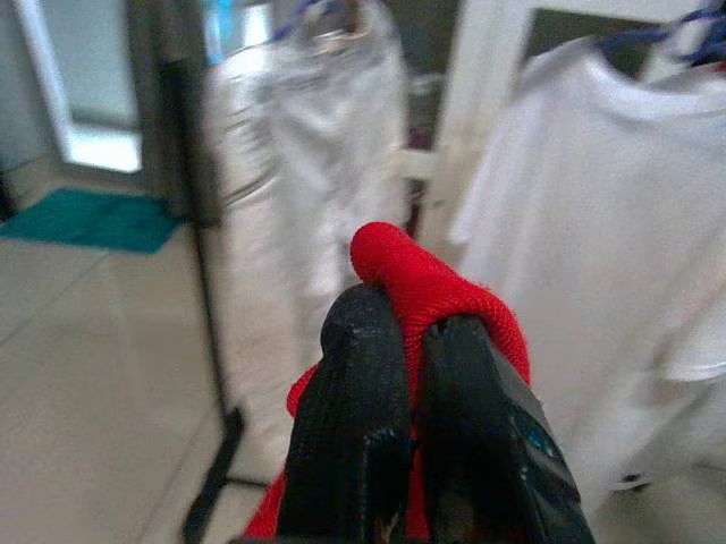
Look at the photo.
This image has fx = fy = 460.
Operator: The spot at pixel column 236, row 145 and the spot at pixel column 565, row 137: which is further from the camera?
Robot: spot at pixel column 565, row 137
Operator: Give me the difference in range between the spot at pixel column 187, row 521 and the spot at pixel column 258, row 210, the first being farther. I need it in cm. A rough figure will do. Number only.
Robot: 41
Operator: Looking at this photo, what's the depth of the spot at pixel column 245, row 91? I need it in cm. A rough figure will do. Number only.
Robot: 36
